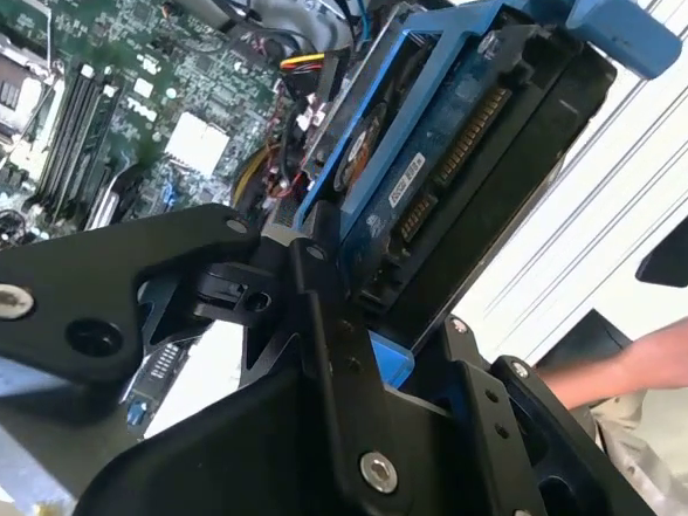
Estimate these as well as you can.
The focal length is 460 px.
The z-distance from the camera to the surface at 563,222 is 18 in.
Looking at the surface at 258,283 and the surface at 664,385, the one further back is the surface at 664,385.
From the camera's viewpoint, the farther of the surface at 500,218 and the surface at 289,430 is the surface at 500,218.
